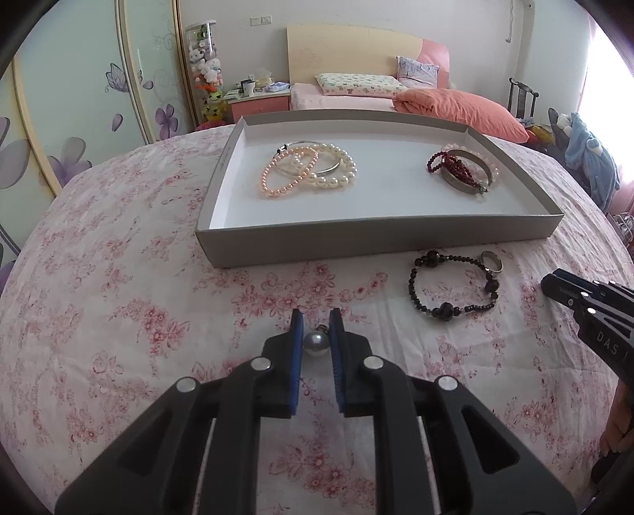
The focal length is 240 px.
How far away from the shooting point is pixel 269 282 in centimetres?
14.7

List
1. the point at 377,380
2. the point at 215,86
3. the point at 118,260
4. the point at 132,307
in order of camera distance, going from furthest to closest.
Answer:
1. the point at 215,86
2. the point at 118,260
3. the point at 132,307
4. the point at 377,380

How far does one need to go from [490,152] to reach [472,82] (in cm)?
267.5

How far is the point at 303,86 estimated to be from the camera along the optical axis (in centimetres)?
157.0

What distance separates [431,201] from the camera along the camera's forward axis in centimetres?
19.7

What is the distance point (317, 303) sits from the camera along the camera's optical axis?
138 millimetres

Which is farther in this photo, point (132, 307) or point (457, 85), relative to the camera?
point (457, 85)

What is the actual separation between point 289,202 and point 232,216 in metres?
0.048

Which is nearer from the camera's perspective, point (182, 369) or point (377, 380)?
point (377, 380)

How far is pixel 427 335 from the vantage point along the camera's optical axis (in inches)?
4.82

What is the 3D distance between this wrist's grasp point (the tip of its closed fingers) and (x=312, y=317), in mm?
3

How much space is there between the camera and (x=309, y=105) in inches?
49.73

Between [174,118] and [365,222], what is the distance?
77.08 inches

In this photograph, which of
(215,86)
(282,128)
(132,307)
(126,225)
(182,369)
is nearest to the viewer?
(182,369)

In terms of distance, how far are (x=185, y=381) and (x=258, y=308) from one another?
0.075m

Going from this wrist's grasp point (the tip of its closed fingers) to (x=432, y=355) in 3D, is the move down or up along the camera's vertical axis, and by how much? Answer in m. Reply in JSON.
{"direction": "down", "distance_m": 0.018}

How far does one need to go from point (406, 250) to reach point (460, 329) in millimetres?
64

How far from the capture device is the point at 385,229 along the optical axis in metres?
0.137

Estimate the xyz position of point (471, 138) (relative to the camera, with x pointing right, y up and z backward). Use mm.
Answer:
(231, 178, -276)

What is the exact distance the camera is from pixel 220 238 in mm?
129

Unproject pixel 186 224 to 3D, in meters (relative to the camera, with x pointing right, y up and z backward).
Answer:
(-0.108, 0.028, -0.181)

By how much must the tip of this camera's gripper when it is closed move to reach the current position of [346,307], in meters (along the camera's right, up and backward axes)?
(0.018, 0.007, -0.005)

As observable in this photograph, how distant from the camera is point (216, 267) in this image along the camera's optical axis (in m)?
0.151

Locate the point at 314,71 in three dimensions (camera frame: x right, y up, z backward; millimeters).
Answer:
(-16, 1542, -1574)

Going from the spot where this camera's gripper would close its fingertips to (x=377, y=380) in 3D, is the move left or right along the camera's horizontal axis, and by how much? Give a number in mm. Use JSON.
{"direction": "right", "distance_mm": 19}

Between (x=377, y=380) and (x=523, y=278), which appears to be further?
(x=523, y=278)

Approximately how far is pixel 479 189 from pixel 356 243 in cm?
17.0
